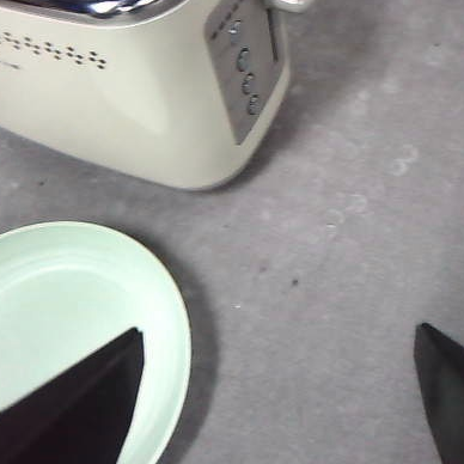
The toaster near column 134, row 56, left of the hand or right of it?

Left.

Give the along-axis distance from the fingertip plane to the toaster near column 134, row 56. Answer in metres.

0.172 m.

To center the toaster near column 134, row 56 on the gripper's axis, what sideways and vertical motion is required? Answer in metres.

0.071 m to the left and 0.048 m up.

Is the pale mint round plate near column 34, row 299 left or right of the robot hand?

Left.

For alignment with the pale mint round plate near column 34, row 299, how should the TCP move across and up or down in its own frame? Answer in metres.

0.167 m to the left and 0.116 m down.

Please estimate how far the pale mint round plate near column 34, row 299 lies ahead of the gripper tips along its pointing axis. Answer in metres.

0.219 m.

